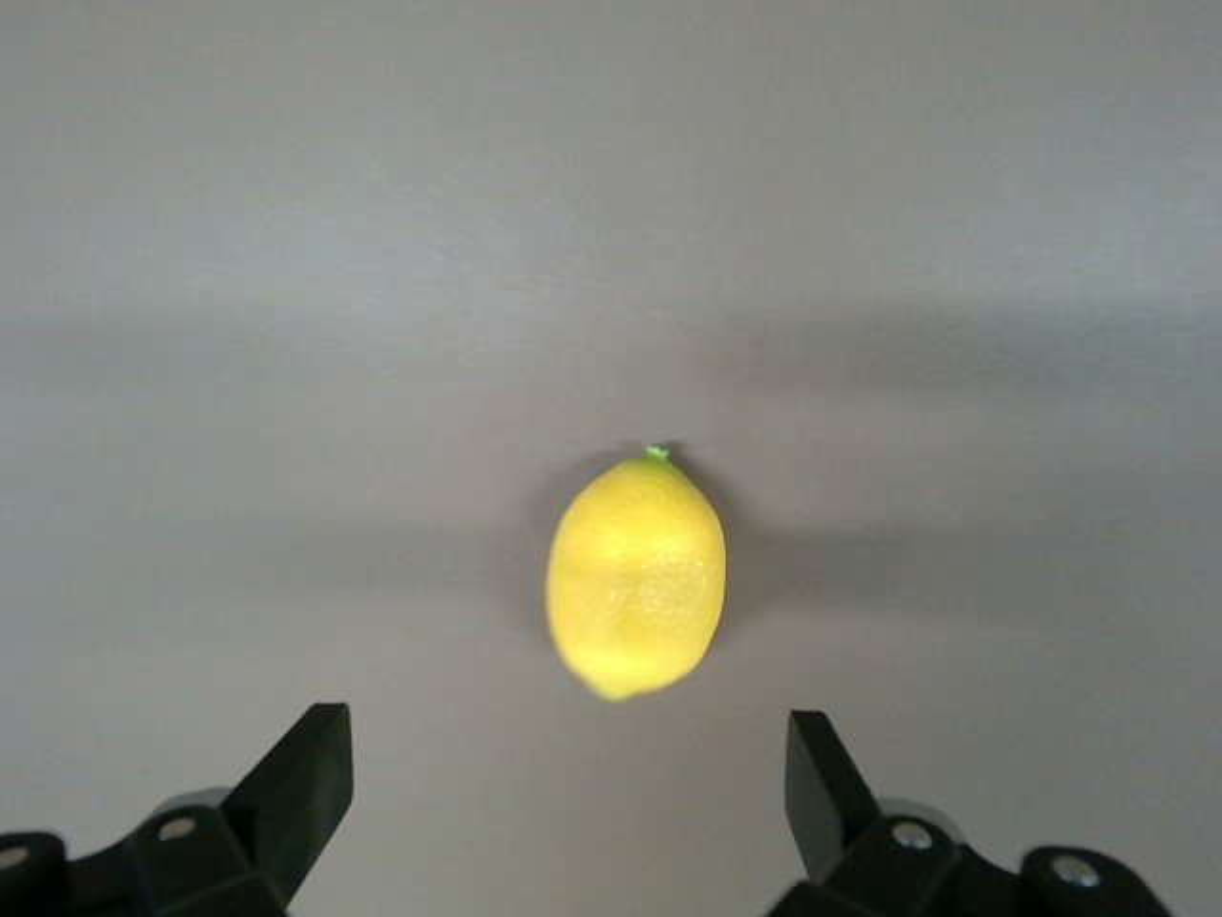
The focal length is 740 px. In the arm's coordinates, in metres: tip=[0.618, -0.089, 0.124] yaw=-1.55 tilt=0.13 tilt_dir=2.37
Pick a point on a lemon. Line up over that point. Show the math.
Lemon: pixel (638, 545)
Spot straight below the gripper: (606, 618)
Error right in the image ~ 0.010 m
Error up in the image ~ 0.024 m
Image right, in the arm's axes = (cos(yaw), sin(yaw)) = (cos(-1.55), sin(-1.55)) = (0.021, -1.000)
Image up, in the arm's axes = (-sin(yaw), cos(yaw)) = (1.000, 0.021)
Move = error right * image right + error up * image up = 0.010 * (0.021, -1.000) + 0.024 * (1.000, 0.021) = (0.024, -0.009) m
Goal = tip + move = (0.618, -0.089) + (0.024, -0.009) = (0.642, -0.098) m
Length of the move = sqrt(0.024**2 + (-0.009)**2) = 0.026 m
Lined up before moving (within 0.02 m)? 0.026 >= 0.02, so no
